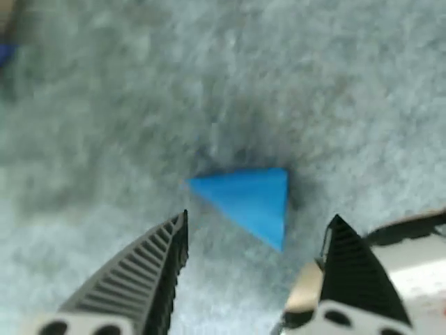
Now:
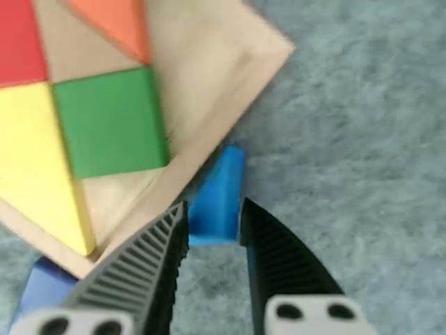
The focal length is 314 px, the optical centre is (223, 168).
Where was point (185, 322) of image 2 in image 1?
[85, 84]
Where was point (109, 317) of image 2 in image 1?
on the gripper
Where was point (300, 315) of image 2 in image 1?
on the gripper
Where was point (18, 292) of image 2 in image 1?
out of view
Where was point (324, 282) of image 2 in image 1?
on the gripper
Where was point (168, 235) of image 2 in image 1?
on the gripper
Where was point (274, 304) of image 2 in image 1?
on the gripper
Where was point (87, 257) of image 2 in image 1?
out of view
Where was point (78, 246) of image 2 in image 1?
out of view
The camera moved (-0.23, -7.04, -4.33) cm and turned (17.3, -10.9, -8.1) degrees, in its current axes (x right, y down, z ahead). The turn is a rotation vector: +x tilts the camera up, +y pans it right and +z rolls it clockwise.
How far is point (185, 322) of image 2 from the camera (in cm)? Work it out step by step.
In image 1: (85, 84)
Lens distortion: small
With the camera's turn undone = (85, 84) rotated by (-17.3, 10.9, 8.1) degrees = (161, 170)
Disparity in y = 170 − 322 = -152 px
Pixels from centre = 170 − 168 = 2 px
Depth = (focal length × move down − pixels from centre × move ahead) ÷ disparity = (314 × (-7.04) − 2 × (-4.33)) ÷ (-152) = (-2210.56 − (-8.66)) ÷ (-152) = -2201.9 ÷ (-152) = 14.5 cm
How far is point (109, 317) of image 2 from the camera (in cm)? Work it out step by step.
In image 1: it moves with the camera, so can't triangulate
Depth ≈ 7.2 cm
